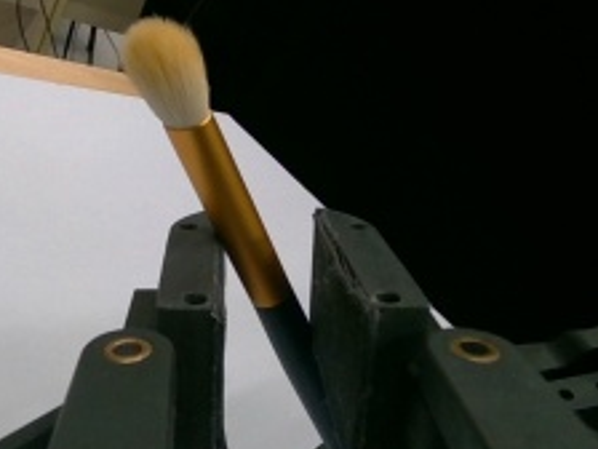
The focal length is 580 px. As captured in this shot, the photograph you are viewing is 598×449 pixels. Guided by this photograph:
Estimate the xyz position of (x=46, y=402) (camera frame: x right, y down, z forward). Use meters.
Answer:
(-0.092, 0.065, 0.200)

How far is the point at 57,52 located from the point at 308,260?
4.963 ft

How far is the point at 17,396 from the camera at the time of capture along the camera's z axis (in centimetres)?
19.5

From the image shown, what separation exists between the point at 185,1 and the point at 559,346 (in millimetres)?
1385

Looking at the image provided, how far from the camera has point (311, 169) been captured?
4.358 feet

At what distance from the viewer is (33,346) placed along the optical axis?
0.22 meters

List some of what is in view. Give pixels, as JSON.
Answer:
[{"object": "makeup brush", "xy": [230, 209]}]

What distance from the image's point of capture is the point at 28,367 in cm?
20.7

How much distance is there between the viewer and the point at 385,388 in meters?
0.08

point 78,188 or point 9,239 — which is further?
point 78,188

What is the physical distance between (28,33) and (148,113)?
124.4 cm

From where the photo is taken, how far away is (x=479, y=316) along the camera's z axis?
109.5 centimetres

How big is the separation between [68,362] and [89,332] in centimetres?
2.2

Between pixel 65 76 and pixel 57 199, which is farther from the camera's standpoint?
pixel 65 76

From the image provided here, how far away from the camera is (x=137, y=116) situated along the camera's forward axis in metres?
0.46

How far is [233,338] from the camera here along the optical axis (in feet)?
0.97

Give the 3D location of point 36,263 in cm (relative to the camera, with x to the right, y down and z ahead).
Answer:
(-12.2, 1.8, 25.5)

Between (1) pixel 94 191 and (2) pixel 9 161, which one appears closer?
(2) pixel 9 161
